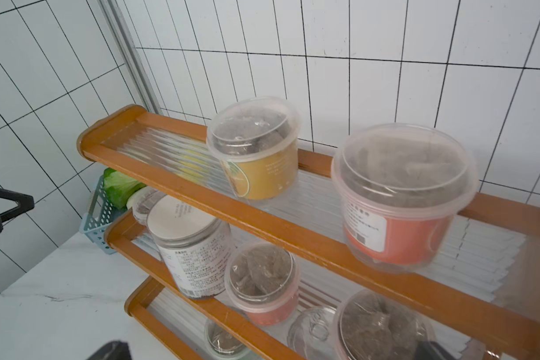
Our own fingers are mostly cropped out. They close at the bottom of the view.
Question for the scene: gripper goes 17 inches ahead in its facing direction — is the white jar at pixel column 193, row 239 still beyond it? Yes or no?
no

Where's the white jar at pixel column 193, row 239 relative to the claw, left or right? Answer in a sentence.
Relative to the end effector, the white jar at pixel column 193, row 239 falls on the left.

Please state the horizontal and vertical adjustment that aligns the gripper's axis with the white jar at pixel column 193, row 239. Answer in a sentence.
The gripper should go 3.3 inches to the left and 3.5 inches down.

